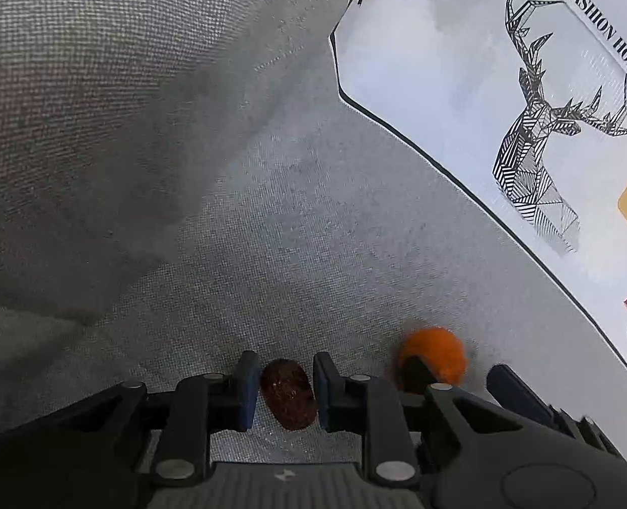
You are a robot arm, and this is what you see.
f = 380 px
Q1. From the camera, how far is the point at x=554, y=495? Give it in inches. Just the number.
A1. 1.7

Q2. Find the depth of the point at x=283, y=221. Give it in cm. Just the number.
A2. 20.2

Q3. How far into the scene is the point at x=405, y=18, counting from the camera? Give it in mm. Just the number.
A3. 265

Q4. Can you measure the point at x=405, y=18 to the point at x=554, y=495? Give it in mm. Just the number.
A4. 329

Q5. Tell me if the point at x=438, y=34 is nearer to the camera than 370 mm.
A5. Yep.

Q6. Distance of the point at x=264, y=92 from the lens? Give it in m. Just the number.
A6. 0.171

